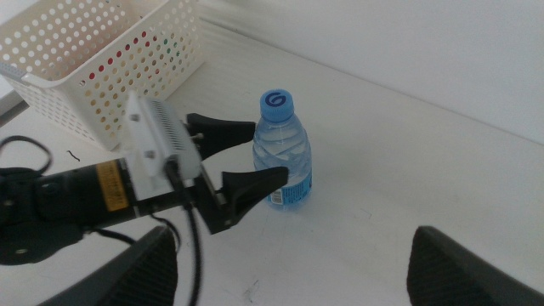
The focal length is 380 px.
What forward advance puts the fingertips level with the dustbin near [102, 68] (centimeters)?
About 38.3 centimetres
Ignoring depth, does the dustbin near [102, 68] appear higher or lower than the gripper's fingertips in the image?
Higher
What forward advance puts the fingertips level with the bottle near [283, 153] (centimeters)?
About 26.1 centimetres
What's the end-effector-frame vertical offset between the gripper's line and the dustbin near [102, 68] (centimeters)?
Up by 0.8 centimetres
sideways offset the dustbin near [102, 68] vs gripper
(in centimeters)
Left by 21.8 centimetres
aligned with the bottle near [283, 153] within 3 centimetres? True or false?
False
